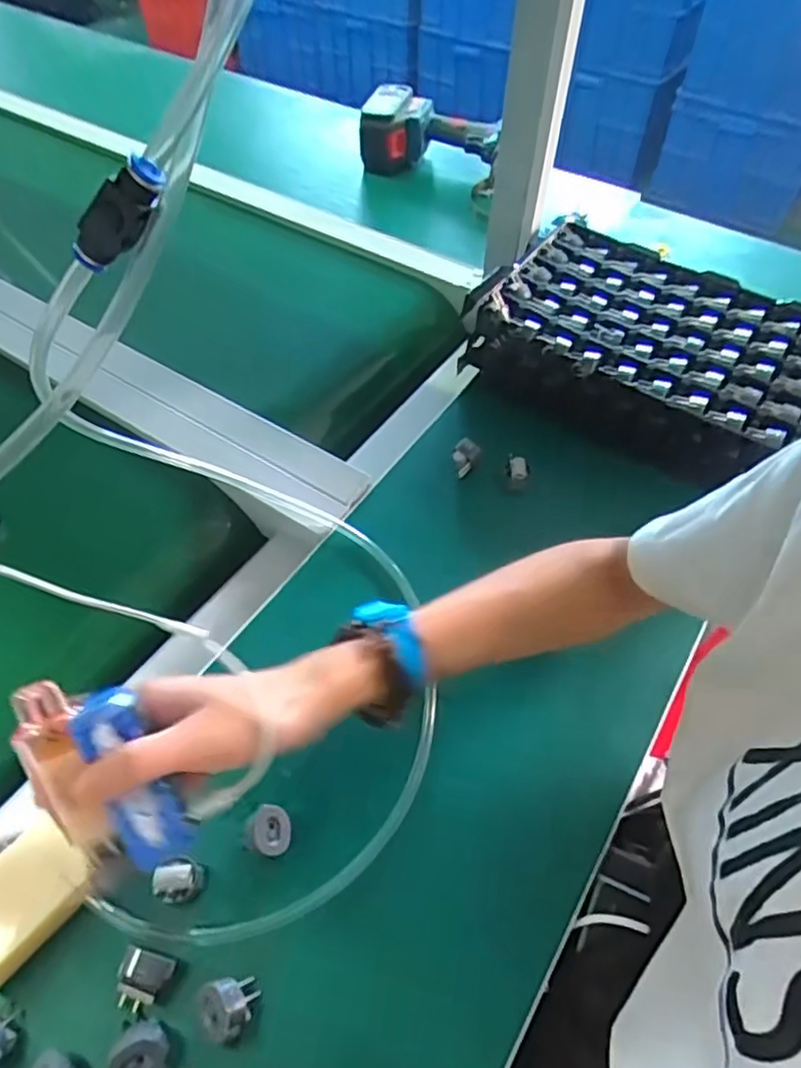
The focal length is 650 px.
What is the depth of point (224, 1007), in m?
0.342
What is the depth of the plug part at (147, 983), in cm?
35.5
